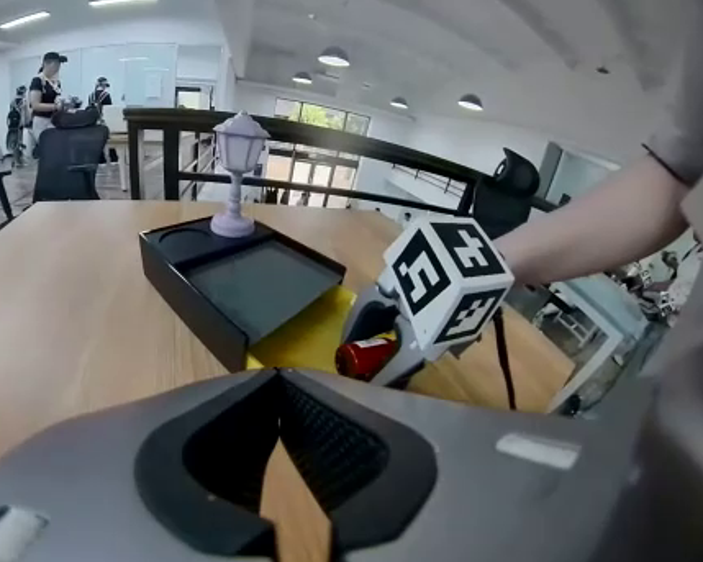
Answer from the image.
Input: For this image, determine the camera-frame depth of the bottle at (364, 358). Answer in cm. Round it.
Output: About 29 cm from the camera.
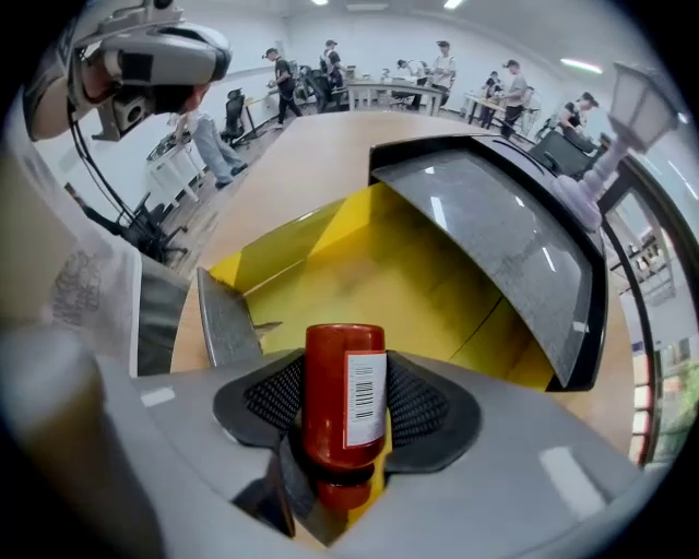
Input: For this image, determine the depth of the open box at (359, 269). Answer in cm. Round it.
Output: About 15 cm from the camera.
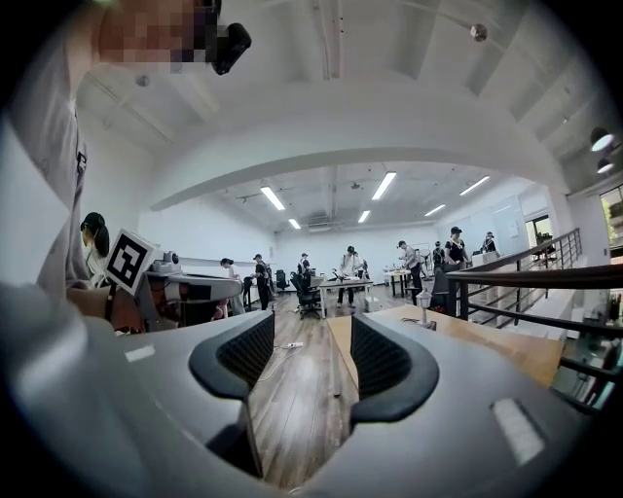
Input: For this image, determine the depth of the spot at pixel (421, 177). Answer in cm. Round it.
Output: About 406 cm from the camera.
